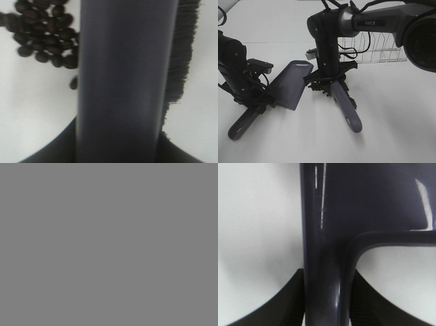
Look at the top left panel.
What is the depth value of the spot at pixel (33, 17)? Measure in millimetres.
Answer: 107 millimetres
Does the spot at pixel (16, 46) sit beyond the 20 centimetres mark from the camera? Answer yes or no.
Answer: no
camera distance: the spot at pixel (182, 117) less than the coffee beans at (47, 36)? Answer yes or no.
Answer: no
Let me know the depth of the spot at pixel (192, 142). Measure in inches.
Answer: 6.6 inches
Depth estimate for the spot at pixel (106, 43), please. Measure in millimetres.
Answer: 61 millimetres
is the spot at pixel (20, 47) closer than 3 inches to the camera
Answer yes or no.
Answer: no
